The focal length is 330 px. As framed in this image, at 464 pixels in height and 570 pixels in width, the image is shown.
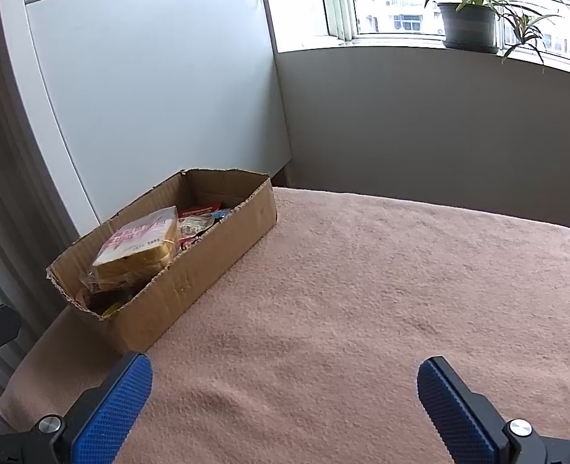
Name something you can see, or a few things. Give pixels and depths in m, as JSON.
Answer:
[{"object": "pinkish-brown cloth", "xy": [413, 300], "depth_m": 0.280}, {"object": "white cabinet", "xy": [154, 87], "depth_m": 0.470}]

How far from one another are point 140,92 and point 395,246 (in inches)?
17.02

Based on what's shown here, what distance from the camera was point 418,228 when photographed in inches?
14.51

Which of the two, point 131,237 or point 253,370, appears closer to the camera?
point 253,370

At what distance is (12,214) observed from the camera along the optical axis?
37.6 cm

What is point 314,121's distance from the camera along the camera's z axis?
86.5 centimetres

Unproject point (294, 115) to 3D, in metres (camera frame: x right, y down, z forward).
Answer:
(0.027, -0.328, 0.880)

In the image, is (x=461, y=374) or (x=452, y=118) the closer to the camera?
(x=461, y=374)

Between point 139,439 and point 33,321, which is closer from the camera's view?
point 139,439

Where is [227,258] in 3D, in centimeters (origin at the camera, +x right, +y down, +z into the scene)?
(-6.2, 2.9, 35.0)

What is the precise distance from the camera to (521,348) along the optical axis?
0.210 meters

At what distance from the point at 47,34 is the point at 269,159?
634mm

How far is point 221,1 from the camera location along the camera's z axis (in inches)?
22.51

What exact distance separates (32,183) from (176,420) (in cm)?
41.1

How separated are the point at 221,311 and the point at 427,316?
0.628ft

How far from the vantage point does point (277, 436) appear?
0.193 meters

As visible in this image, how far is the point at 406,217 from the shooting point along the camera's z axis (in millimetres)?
390

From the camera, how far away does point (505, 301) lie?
0.835 ft
